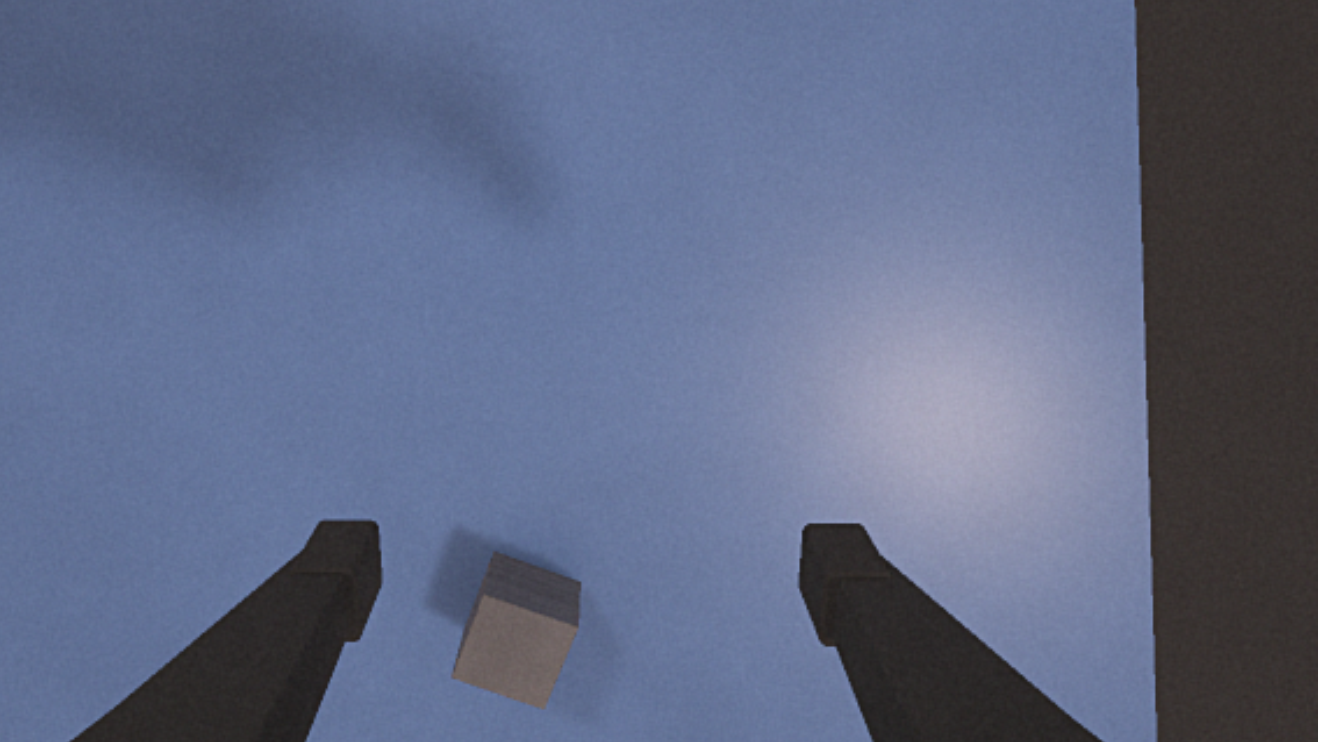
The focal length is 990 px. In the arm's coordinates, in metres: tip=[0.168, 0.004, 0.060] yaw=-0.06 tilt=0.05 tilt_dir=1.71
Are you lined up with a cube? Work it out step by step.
Cube: at (519, 631)
Where the gripper would land: (595, 357)
Gap right in the image ≈ -0.018 m
Gap up in the image ≈ -0.066 m
Image right, in the arm's axes = (cos(yaw), sin(yaw)) = (cos(-0.06), sin(-0.06)) = (0.998, -0.060)
Image up, in the arm's axes = (-sin(yaw), cos(yaw)) = (0.060, 0.998)
Move = gap right × image right + gap up × image up = -0.018 × (0.998, -0.060) + (-0.066) × (0.060, 0.998) = (-0.022, -0.065) m
Goal = tip + move = (0.168, 0.004) + (-0.022, -0.065) = (0.146, -0.061) m
Distance to move = √((-0.022)² + (-0.065)²) = 0.069 m
Lined up (within 0.02 m)? 0.069 ≥ 0.02, so no
